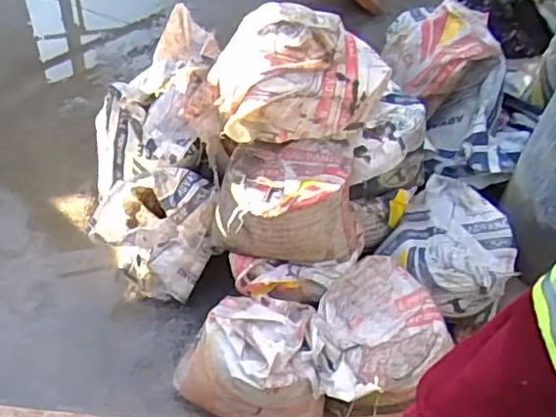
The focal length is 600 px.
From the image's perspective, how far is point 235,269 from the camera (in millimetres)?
1518

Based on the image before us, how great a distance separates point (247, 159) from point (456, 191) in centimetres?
62.4

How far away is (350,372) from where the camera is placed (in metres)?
1.347

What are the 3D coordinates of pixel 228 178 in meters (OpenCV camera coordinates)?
(-0.119, -0.071, 1.425)

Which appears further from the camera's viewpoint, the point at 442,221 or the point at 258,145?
the point at 442,221

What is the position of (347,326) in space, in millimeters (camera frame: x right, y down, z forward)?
(158, 276, 1437)

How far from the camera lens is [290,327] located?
4.293 ft

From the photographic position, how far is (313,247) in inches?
56.62

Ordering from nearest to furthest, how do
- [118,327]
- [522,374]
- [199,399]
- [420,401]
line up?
[522,374], [420,401], [199,399], [118,327]

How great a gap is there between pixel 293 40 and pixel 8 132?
1138mm

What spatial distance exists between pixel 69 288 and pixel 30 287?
0.107 meters

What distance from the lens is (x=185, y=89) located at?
1693mm

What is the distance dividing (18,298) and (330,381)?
2.832 ft

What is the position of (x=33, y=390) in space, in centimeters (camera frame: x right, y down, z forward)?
(-59.9, 44.7, 141.1)

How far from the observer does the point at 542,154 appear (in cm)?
157.2

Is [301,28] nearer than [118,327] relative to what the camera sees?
Yes

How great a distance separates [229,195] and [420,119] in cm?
54.0

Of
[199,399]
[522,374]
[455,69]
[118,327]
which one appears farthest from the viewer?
[455,69]

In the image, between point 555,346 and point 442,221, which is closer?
point 555,346

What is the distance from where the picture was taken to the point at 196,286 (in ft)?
5.285

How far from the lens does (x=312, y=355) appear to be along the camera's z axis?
1.329 metres

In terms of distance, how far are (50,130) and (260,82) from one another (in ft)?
3.333

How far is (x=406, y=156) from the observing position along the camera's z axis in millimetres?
1590
